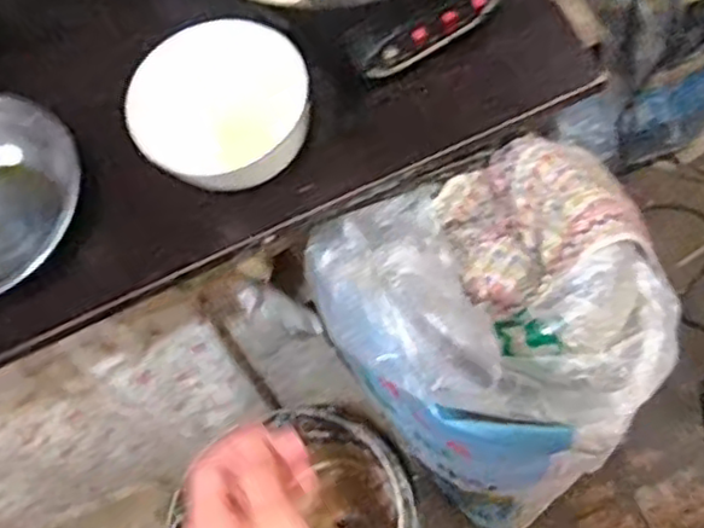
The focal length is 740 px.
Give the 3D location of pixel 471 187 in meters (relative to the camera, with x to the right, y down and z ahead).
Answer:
(0.118, -0.072, 0.707)

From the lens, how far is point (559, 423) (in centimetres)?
61.4

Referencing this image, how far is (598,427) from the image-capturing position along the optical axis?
1.986ft

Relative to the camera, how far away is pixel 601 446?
609 millimetres

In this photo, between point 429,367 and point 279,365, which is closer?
point 429,367

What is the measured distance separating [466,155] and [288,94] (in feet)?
0.619

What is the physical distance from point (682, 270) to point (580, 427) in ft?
2.828

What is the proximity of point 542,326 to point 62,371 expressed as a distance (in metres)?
0.537

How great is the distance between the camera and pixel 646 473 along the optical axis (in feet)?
3.843

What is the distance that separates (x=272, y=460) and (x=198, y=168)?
0.352m

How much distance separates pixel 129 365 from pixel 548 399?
1.649 ft

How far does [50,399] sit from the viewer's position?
38.34 inches

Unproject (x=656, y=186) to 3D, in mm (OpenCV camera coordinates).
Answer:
(584, -149, 1355)

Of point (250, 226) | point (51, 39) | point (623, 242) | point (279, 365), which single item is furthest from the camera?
point (279, 365)

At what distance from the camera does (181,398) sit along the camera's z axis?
99.0 centimetres

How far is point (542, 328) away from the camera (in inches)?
23.74

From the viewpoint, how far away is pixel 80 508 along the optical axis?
127.2cm

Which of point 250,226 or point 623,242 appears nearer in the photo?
point 623,242

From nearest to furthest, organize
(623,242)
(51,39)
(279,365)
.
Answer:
(623,242) < (51,39) < (279,365)

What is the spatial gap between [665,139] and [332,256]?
2.484 ft

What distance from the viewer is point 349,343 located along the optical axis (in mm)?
691

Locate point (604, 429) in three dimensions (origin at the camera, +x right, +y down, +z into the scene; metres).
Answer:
(0.219, 0.143, 0.604)

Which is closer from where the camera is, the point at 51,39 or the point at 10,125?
the point at 10,125
